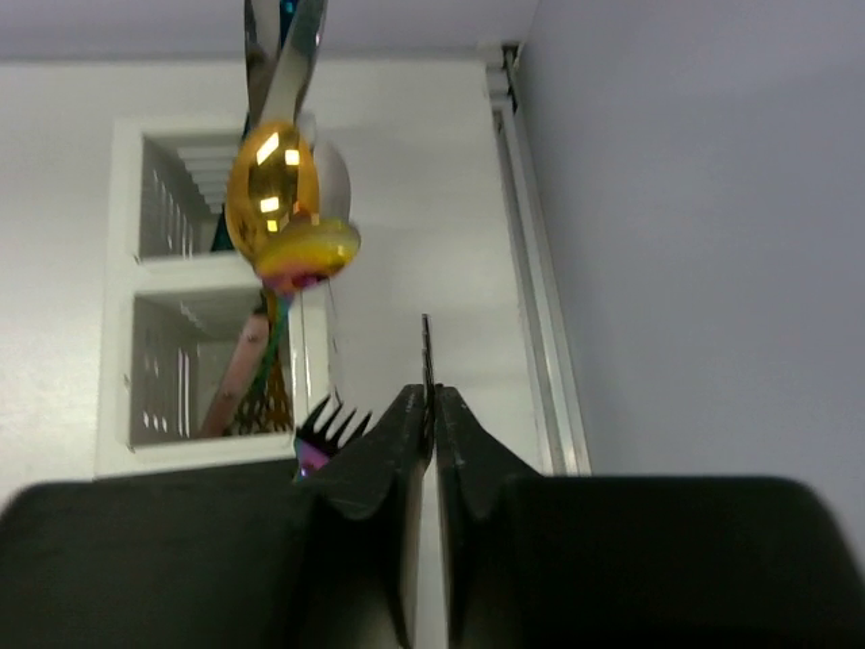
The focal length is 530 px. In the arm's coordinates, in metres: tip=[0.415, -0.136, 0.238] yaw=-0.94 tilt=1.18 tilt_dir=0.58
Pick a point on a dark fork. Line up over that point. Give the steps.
Dark fork: pixel (316, 445)
Spot straight below the gripper: (393, 457)
Gap right in the image ≈ -0.039 m
Gap up in the image ≈ -0.005 m (measured parallel to the ground, though from here the point appears above the landing spot)
Image right, in the arm's axes = (cos(yaw), sin(yaw)) = (cos(-0.94), sin(-0.94)) = (0.590, -0.808)
Image up, in the arm's axes = (-sin(yaw), cos(yaw)) = (0.808, 0.590)
Move = gap right × image right + gap up × image up = -0.039 × (0.590, -0.808) + (-0.005) × (0.808, 0.590) = (-0.027, 0.029) m
Target = tip + move = (0.415, -0.136) + (-0.027, 0.029) = (0.388, -0.107) m
Length of the move = √((-0.027)² + 0.029²) = 0.040 m
Lined up already (within 0.02 m)? 0.040 ≥ 0.02, so no
